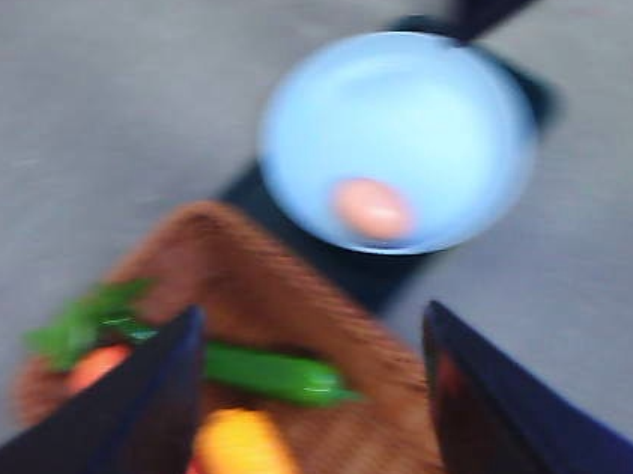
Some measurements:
If I'm looking through this camera, how far away is the light blue plate @ (412,112)? Roughly is fine. Write numbers in words.
five hundred eighty millimetres
In the real world, how wide is the pinkish-brown egg @ (372,209)? Roughly is fine. Write numbers in words.
forty-one millimetres
Please tell me the depth of the pinkish-brown egg @ (372,209) as seen from the camera. Roughly is fine. Write numbers in words.
five hundred one millimetres
how far is the pinkish-brown egg @ (372,209) from the light blue plate @ (412,112) in real life
Roughly is fine. Write numbers in words.
one hundred eighteen millimetres
